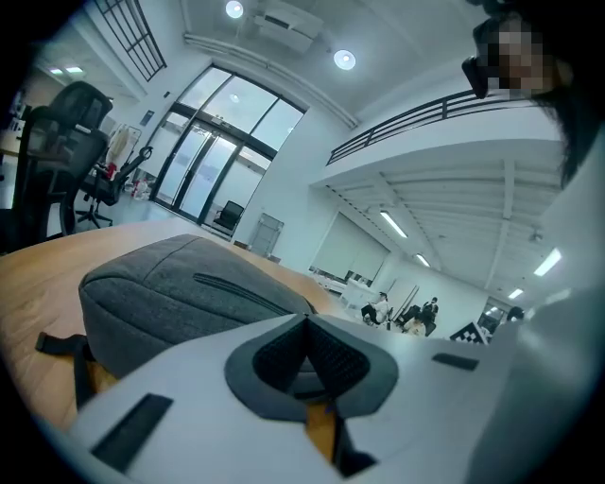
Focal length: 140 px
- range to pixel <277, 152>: 11.3 feet.
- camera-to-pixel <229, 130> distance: 9.9 feet.
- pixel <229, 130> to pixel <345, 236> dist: 15.7 feet.
